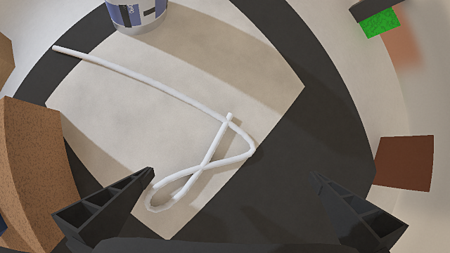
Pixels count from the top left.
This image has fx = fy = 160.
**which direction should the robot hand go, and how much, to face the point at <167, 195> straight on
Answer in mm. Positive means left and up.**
(+61, -45)

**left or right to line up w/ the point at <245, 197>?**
right

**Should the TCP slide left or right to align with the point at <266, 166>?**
right

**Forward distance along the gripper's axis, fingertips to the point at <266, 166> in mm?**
74

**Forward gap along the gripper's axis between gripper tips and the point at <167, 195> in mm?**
27

